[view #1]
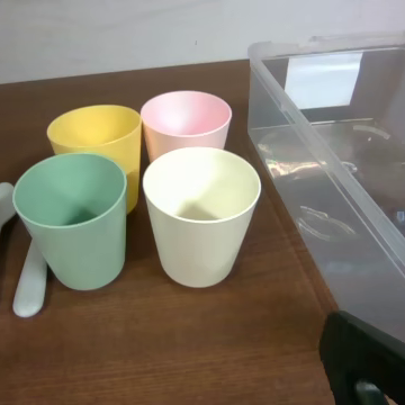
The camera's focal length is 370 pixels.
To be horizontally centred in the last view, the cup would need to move right.
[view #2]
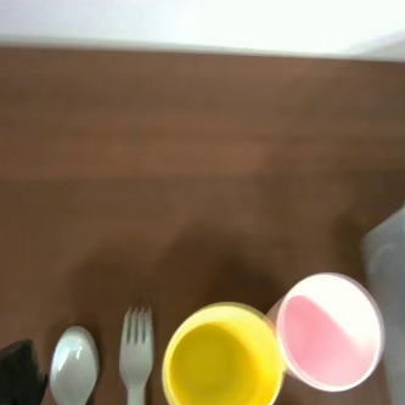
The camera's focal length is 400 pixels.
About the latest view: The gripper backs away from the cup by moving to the left.
